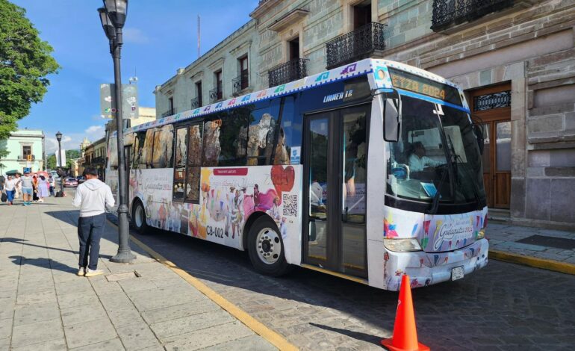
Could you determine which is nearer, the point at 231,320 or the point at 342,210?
the point at 231,320

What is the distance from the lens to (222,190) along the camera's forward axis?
6.78 metres

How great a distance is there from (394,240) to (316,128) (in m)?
1.83

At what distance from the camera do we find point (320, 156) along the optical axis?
5.01 m

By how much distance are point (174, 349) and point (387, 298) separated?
9.07ft

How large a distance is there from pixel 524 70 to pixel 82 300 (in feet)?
35.9

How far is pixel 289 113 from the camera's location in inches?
218

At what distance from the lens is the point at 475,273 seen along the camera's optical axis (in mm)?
6047

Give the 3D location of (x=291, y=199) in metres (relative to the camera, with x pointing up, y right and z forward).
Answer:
(-0.33, 0.06, 5.32)

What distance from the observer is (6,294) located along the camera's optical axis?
16.2 feet

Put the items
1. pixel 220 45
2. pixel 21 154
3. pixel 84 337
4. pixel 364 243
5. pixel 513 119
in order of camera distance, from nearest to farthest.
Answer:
pixel 84 337 → pixel 364 243 → pixel 513 119 → pixel 220 45 → pixel 21 154

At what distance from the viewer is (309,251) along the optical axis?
5102 millimetres

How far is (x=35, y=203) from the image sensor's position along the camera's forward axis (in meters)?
20.7

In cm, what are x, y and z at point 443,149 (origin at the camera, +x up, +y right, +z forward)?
(31, 189, 459)

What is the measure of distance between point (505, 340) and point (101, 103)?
7.05 meters

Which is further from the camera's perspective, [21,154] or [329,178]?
[21,154]

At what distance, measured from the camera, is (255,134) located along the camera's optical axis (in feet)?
20.1

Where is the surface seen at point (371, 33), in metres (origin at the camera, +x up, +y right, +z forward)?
(5.21, 3.08, 13.87)

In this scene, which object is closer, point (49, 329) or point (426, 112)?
point (49, 329)

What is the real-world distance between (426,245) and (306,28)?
1538cm

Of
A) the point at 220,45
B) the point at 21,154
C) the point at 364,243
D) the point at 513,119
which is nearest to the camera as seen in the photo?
the point at 364,243

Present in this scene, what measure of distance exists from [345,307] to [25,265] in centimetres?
553

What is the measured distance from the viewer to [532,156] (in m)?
9.78
